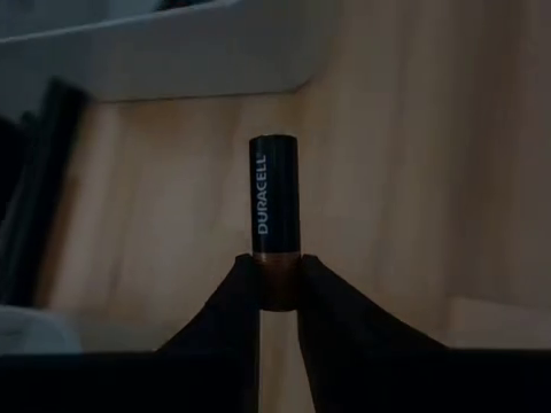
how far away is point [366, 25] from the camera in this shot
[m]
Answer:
0.212
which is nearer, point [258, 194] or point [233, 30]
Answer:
point [258, 194]
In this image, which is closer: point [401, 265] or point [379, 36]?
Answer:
point [401, 265]
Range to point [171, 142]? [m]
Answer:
0.236
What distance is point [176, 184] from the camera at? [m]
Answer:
0.227
